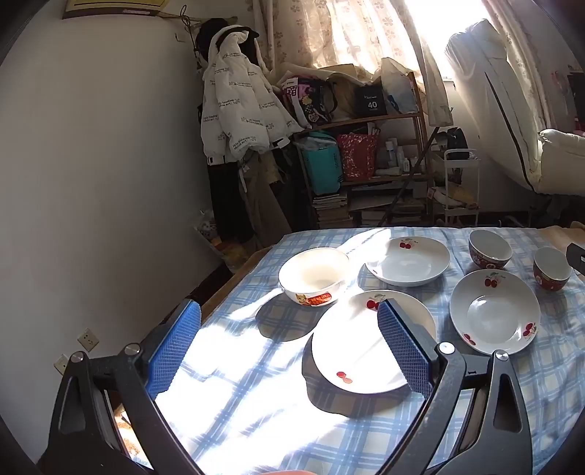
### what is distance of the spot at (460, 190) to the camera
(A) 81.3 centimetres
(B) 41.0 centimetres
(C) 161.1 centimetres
(A)

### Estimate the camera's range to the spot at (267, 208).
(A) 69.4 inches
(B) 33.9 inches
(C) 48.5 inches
(C)

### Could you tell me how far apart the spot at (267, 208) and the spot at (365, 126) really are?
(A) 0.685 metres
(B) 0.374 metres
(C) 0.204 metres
(A)

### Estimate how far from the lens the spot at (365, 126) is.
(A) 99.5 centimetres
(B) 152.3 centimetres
(A)

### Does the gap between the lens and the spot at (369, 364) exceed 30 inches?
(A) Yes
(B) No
(B)

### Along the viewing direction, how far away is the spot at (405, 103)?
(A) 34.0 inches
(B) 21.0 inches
(A)

